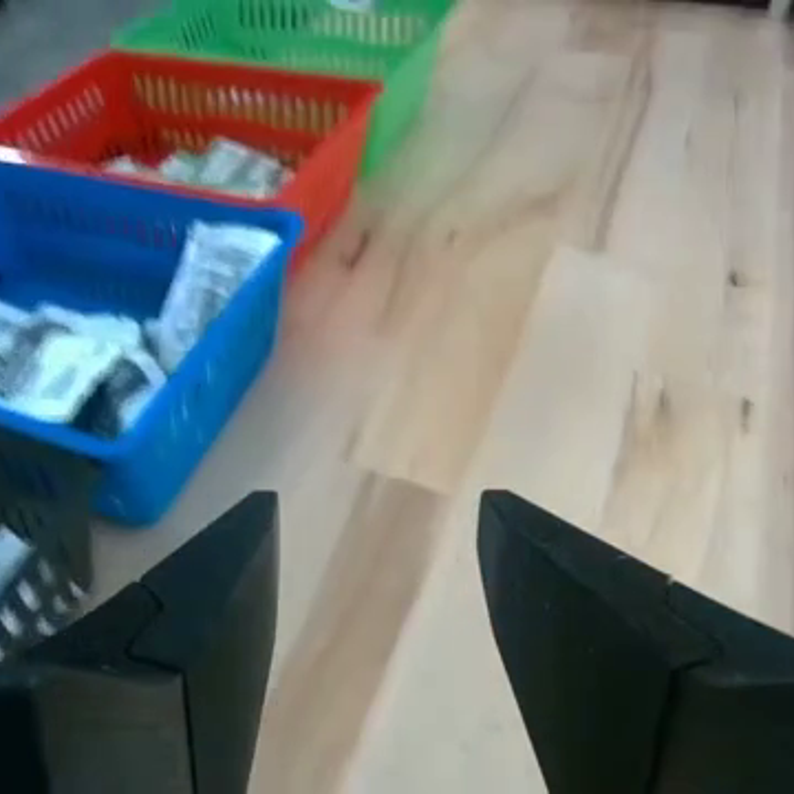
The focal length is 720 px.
How far is the white wipe packet at x=228, y=250 from the end effector fingertips?
About 162 millimetres.
In the gripper's frame, what is the left/right and up/down move toward the green bin at x=285, y=34?
Left 31 millimetres, up 119 millimetres.
Right or left: which way to slide the gripper toward the blue bin at x=27, y=234?
Left.
Camera frame question: should the TCP go up or down to point at the blue bin at x=27, y=234?
Up.
How far to go forward till I'm level with the green bin at x=285, y=34?
About 382 millimetres.
